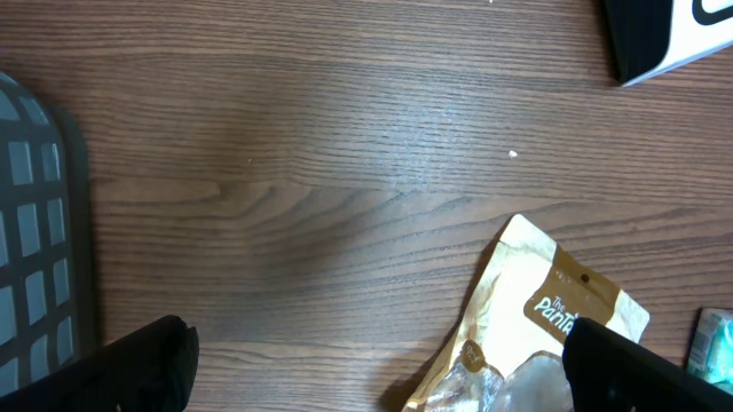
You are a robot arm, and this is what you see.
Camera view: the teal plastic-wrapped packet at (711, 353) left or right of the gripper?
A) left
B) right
B)

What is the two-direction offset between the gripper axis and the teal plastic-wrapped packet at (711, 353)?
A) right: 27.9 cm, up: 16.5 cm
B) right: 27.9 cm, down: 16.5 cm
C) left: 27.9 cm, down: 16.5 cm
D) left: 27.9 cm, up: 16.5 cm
B)

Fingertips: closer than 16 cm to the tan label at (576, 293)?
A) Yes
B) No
B)

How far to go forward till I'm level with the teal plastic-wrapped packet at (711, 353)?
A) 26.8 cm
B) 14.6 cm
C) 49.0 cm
B)

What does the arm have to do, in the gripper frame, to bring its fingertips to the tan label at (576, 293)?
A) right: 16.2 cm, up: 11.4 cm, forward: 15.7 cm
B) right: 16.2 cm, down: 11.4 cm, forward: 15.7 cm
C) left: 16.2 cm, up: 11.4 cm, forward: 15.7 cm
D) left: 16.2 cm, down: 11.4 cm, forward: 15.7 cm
B)

